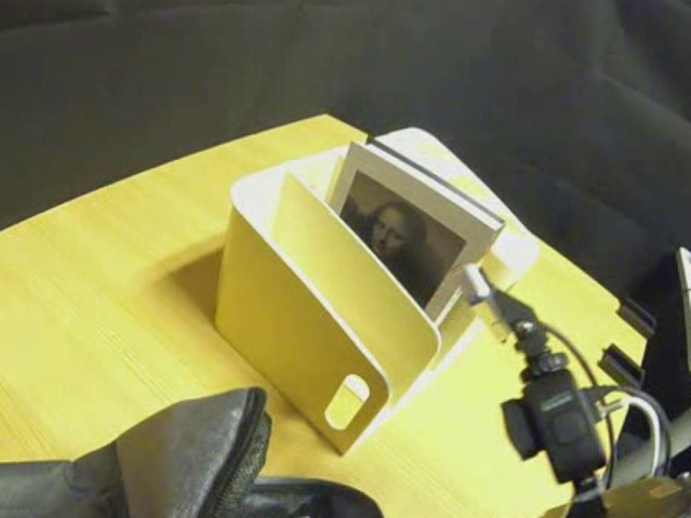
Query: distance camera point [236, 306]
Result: approx. 54 centimetres
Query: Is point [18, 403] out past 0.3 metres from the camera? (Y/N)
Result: Y
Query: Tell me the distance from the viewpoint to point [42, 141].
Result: approx. 56 centimetres
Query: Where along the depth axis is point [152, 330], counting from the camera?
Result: approx. 56 centimetres
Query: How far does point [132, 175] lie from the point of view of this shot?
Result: approx. 78 centimetres
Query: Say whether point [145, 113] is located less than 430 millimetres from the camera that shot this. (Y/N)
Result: N
